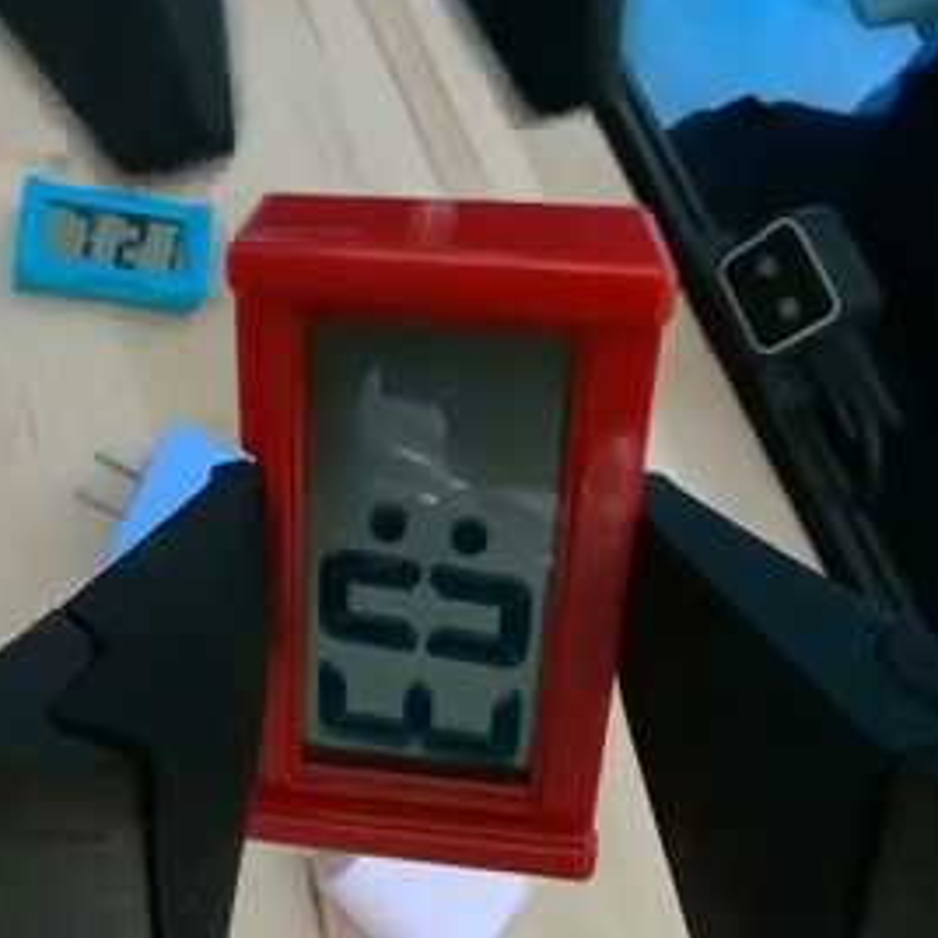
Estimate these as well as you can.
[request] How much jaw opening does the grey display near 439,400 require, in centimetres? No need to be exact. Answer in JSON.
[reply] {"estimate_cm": 2}
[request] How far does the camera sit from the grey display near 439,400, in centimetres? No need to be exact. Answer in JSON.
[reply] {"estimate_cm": 9}
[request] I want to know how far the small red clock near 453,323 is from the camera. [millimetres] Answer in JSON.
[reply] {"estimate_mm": 90}
